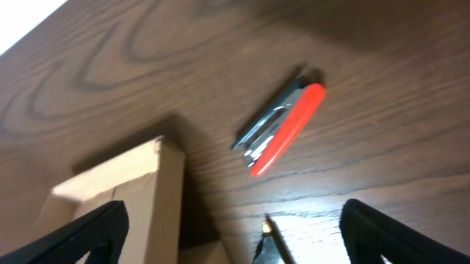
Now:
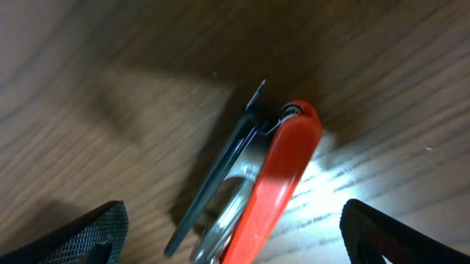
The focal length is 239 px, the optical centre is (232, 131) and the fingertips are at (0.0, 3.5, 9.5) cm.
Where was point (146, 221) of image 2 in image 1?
[220, 137]
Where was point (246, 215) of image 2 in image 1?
[279, 129]
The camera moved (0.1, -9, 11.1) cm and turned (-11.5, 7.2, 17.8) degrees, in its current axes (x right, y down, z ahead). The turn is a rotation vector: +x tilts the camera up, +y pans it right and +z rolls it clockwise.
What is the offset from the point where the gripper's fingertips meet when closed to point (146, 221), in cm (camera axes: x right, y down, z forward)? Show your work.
In image 1: (220, 137)
Lens distortion: small
Corrected for the turn = (220, 137) rotated by (11.5, -7.2, -17.8) degrees = (184, 97)
Shift in y = 97 - 221 = -124 px
Pixels from centre = 97 - 131 = -34 px
Depth = (focal length * move down - pixels from centre * move ahead) / shift = (239 * (-9) - (-34) * 11.1) / (-124) = (-2151 - (-377.4)) / (-124) = -1773.6 / (-124) = 14.3 cm
Right of the camera = (x - centre x) * depth / focal length = (146 - 232) * 14.3 / 239 = -5.1 cm
Down from the camera = (y - centre y) * depth / focal length = (221 - 131) * 14.3 / 239 = 5.4 cm
Offset = (right, down, depth) - fingertips = (-5.1, 5.4, 14.3) - (0.0, 3.5, 9.5) = (-5.1, 1.9, 4.8) cm
Between the fingers? no
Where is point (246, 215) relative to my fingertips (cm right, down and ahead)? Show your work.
In image 1: (279, 129)
Lens distortion: small
Corrected for the turn = (279, 129) rotated by (11.5, -7.2, -17.8) degrees = (239, 71)
Shift in y = 71 - 215 = -144 px
Pixels from centre = 71 - 131 = -60 px
Depth = (focal length * move down - pixels from centre * move ahead) / shift = (239 * (-9) - (-60) * 11.1) / (-144) = (-2151 - (-666)) / (-144) = -1485 / (-144) = 10.3 cm
Right of the camera = (x - centre x) * depth / focal length = (246 - 232) * 10.3 / 239 = 0.6 cm
Down from the camera = (y - centre y) * depth / focal length = (215 - 131) * 10.3 / 239 = 3.6 cm
Offset = (right, down, depth) - fingertips = (0.6, 3.6, 10.3) - (0.0, 3.5, 9.5) = (0.6, 0.1, 0.8) cm
Between the fingers? maybe
